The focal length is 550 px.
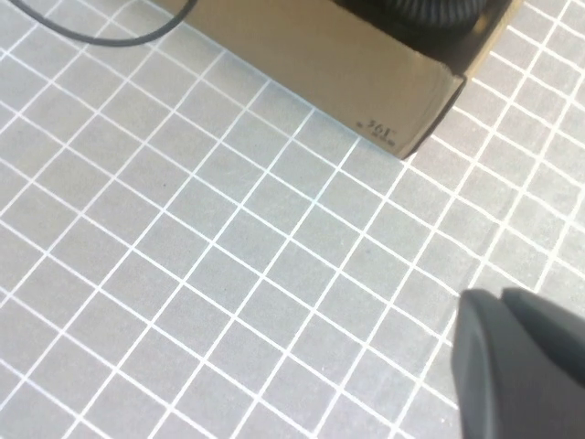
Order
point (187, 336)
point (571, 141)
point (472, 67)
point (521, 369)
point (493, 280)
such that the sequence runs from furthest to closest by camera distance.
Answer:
1. point (571, 141)
2. point (493, 280)
3. point (187, 336)
4. point (472, 67)
5. point (521, 369)

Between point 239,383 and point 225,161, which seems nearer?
point 239,383

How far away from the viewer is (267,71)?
484 millimetres

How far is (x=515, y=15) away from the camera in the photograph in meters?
0.560

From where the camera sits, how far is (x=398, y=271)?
0.451 m

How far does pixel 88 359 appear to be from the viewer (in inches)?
15.69

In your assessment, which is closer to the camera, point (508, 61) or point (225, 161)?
point (225, 161)

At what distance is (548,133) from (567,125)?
0.022 meters

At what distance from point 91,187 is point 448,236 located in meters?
0.297

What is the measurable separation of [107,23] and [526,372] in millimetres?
499

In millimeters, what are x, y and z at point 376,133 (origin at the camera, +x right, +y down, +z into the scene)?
(76, -78, 460)

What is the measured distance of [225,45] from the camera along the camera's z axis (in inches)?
19.37

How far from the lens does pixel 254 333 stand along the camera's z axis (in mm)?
419

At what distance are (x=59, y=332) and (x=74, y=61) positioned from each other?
23.2 centimetres

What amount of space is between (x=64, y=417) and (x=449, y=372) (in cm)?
28.4

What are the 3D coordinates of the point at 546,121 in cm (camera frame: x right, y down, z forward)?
(24.5, -9.8, 52.0)

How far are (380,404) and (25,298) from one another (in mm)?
274

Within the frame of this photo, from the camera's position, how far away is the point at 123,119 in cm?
46.7

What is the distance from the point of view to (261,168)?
0.467m

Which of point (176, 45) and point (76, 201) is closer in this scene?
point (76, 201)

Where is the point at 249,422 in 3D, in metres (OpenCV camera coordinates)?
(-0.026, 0.141, 0.398)

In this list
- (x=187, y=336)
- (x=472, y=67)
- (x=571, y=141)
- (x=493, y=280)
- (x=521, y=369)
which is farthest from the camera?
(x=571, y=141)

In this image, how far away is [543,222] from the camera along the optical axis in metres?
0.483
